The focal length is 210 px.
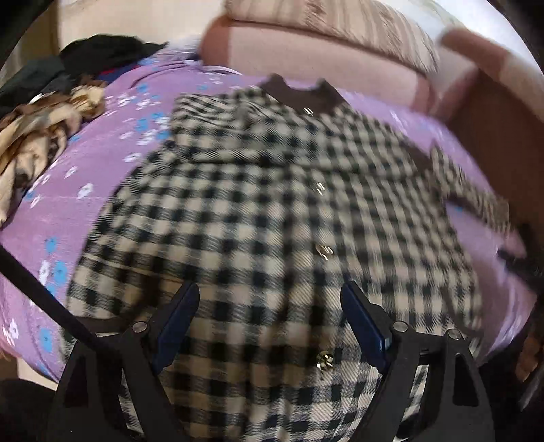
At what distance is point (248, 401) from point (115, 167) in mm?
281

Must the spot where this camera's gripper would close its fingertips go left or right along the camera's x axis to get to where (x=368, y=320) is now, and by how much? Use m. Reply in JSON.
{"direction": "right", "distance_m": 0.044}

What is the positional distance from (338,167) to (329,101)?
20.7 cm

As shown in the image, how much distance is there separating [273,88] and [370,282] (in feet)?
1.171

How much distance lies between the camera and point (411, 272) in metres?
0.155

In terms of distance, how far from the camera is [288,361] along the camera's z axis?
11.4cm

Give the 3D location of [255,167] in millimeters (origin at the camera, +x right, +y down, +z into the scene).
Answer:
(-16, -64, 220)

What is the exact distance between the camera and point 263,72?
48.3 cm

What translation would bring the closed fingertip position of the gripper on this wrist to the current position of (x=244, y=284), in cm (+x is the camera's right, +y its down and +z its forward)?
(-1.8, 0.6, 1.5)

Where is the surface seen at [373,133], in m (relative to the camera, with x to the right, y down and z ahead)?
(0.150, -0.137, 0.259)

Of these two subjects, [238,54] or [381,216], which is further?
[238,54]

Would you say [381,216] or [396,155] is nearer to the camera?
[381,216]

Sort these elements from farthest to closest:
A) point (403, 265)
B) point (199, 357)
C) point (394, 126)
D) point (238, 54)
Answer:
1. point (238, 54)
2. point (394, 126)
3. point (403, 265)
4. point (199, 357)

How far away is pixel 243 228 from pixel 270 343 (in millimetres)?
94

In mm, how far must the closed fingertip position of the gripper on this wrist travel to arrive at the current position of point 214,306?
44

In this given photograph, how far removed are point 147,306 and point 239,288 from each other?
70 mm

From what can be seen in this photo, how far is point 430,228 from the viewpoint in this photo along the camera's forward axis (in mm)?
198

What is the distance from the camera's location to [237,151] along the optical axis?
0.697ft

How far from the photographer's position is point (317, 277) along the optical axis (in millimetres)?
148

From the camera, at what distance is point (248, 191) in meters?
0.198

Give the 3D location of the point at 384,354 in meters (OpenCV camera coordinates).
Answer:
(0.045, 0.050, 0.062)

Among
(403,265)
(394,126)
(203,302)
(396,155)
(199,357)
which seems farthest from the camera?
(394,126)

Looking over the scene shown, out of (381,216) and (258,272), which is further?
(381,216)

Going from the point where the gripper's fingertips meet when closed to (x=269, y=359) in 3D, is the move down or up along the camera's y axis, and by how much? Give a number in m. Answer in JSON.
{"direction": "down", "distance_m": 0.053}

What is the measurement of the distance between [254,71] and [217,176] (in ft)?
1.583

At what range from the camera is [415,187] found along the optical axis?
0.233 meters

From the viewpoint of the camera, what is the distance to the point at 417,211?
21.2 centimetres
